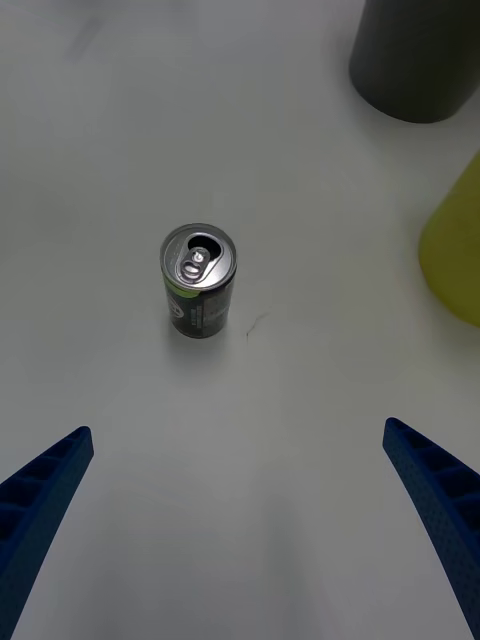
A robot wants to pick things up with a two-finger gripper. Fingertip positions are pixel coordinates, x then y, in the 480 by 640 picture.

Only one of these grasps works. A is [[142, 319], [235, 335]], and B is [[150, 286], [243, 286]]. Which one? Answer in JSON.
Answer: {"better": "B", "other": "slips"}

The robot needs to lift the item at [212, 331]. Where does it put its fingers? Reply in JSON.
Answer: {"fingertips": [[146, 273], [247, 280]]}

